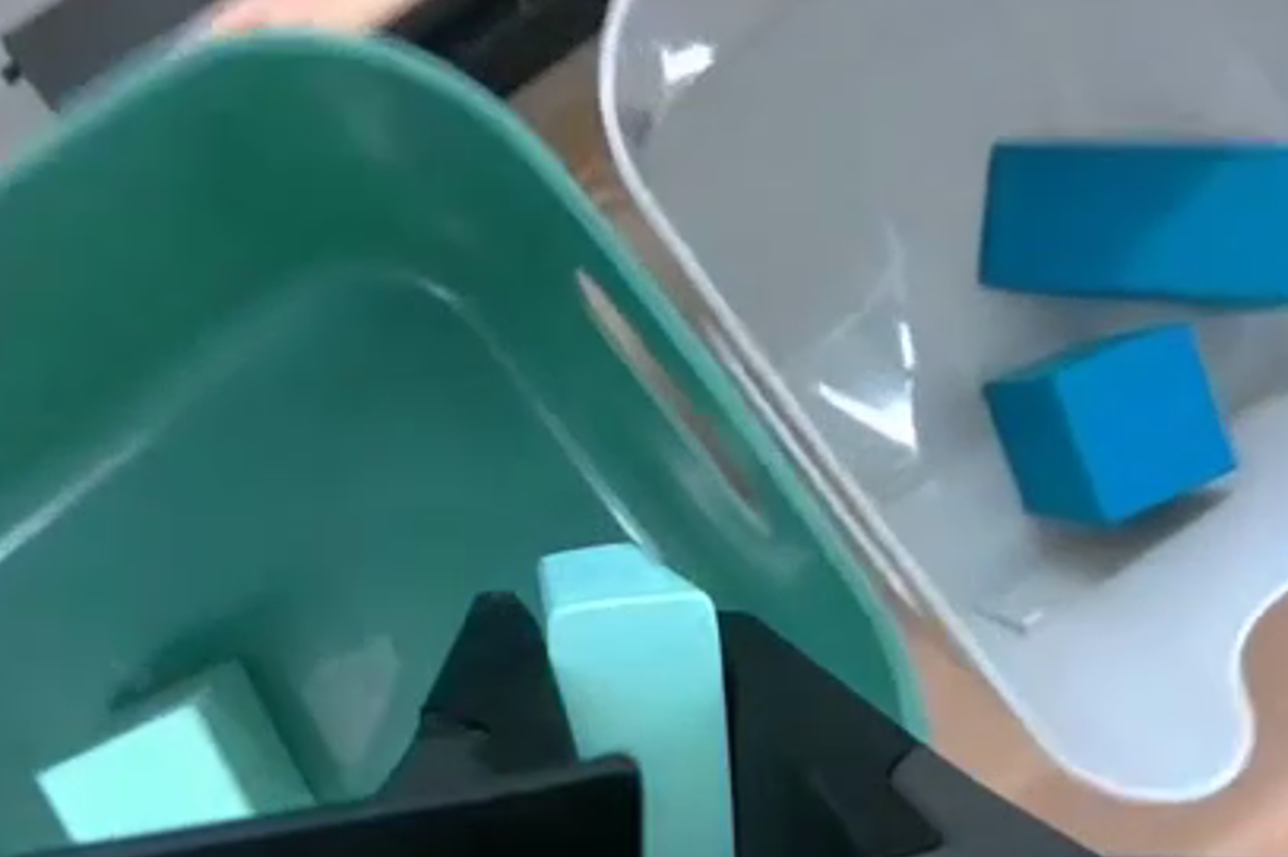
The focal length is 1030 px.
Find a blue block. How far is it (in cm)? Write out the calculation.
Pixel: (1191, 222)
Edge pixels: (1165, 298), (1167, 143)
Size in pixels = sqrt((1167 - 1165)**2 + (298 - 143)**2) = 155 px
True size ~ 3.0 cm
Distance from the camera = focal length * true size / size in pixels = 1030 * 3.0 / 155 = 19.9 cm
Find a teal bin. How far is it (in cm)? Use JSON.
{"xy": [219, 403], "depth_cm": 19.8}
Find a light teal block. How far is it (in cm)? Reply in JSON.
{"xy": [634, 646], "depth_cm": 8.9}
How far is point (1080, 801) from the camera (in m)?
0.23
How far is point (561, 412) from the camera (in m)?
0.20
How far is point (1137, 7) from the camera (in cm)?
21.0
